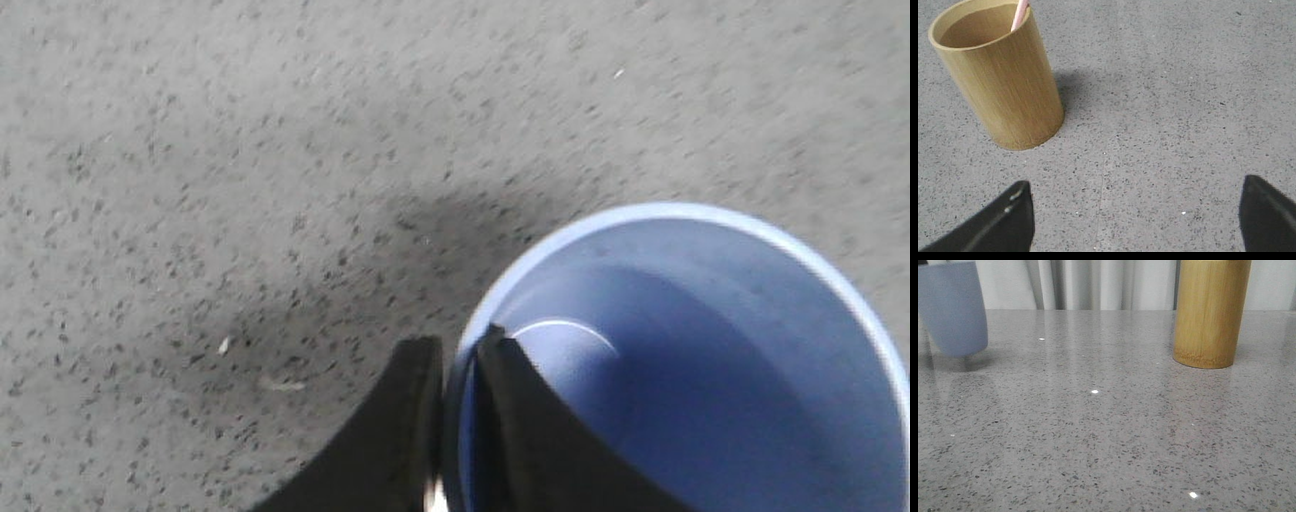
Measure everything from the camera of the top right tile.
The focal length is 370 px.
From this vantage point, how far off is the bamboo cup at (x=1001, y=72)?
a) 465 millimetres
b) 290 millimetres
b)
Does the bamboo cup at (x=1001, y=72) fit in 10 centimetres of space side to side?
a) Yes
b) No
a)
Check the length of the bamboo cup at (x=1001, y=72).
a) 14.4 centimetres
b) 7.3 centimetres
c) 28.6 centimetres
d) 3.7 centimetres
a)
